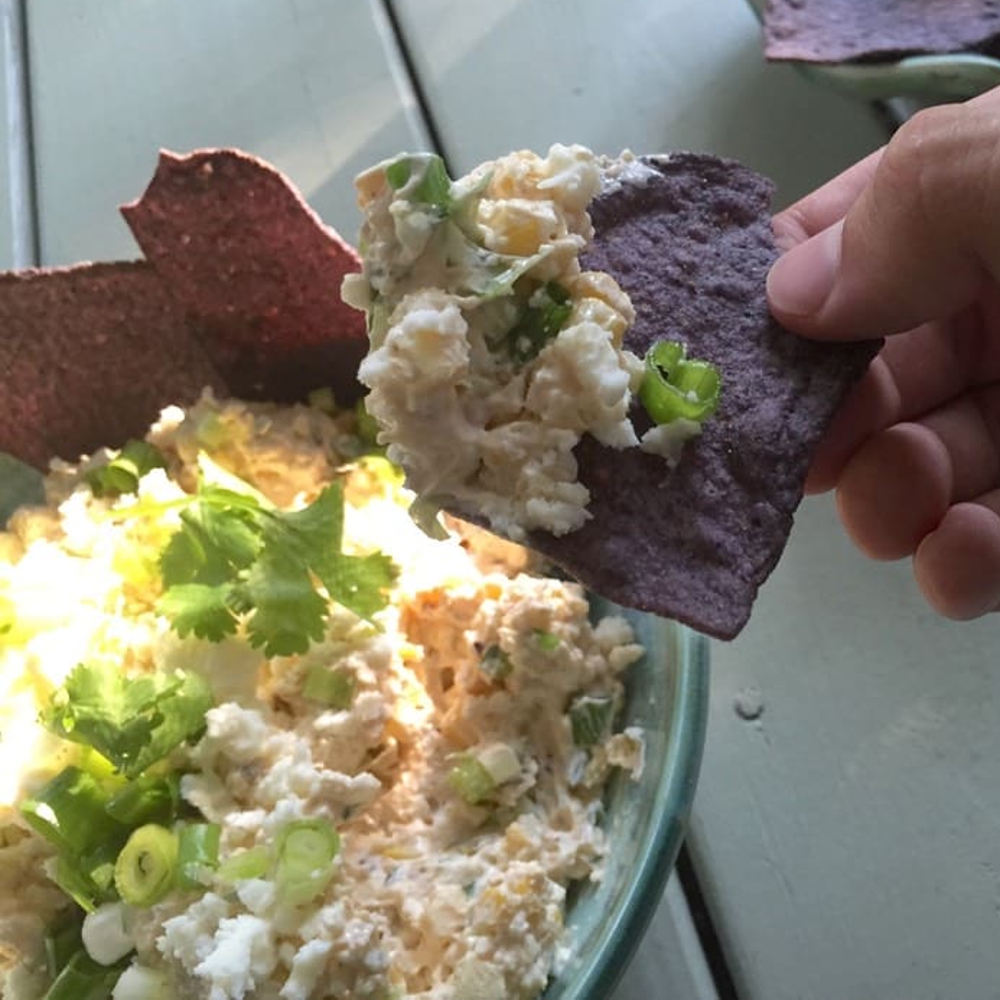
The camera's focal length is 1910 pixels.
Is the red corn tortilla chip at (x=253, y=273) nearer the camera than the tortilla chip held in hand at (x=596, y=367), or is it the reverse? tortilla chip held in hand
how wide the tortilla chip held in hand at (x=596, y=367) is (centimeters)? 5.9
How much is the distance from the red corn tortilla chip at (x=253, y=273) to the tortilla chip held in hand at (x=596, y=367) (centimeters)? 7.2
